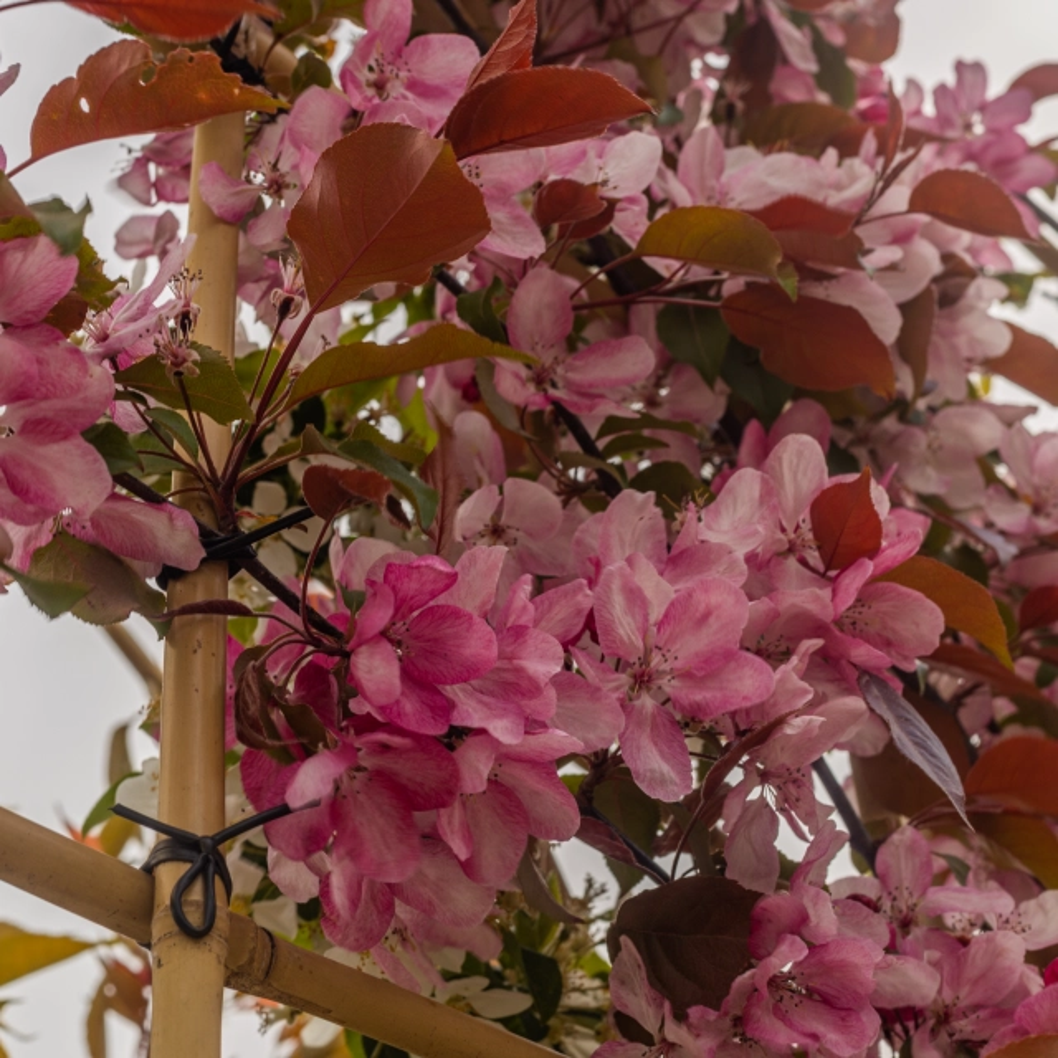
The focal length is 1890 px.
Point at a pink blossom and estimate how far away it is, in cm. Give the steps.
Location: (673, 665)
Endpoints: (652, 569), (676, 799)
Size in the image = sqrt((676 - 652)^2 + (799 - 569)^2) = 231 px
Actual size ≈ 4.6 cm
Distance from the camera = focal length * actual size / size in the image = 1890 * 4.6 / 231 = 37.6 cm
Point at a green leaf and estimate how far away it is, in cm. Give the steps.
Location: (394, 359)
Endpoints: (295, 382), (531, 357)
Size in the image = sqrt((531 - 295)^2 + (382 - 357)^2) = 237 px
Actual size ≈ 4.6 cm
Distance from the camera = focal length * actual size / size in the image = 1890 * 4.6 / 237 = 36.7 cm
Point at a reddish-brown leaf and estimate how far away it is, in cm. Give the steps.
Location: (139, 96)
Endpoints: (33, 119), (275, 100)
Size in the image = sqrt((275 - 33)^2 + (119 - 100)^2) = 243 px
Actual size ≈ 4.6 cm
Distance from the camera = focal length * actual size / size in the image = 1890 * 4.6 / 243 = 35.8 cm
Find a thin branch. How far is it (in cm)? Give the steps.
Location: (242, 562)
Endpoints: (116, 475), (343, 635)
Size in the image = sqrt((343 - 116)^2 + (635 - 475)^2) = 278 px
Actual size ≈ 5.4 cm
Distance from the camera = focal length * actual size / size in the image = 1890 * 5.4 / 278 = 36.7 cm
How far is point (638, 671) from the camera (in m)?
0.38
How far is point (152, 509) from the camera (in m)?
0.35
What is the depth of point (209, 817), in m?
0.35
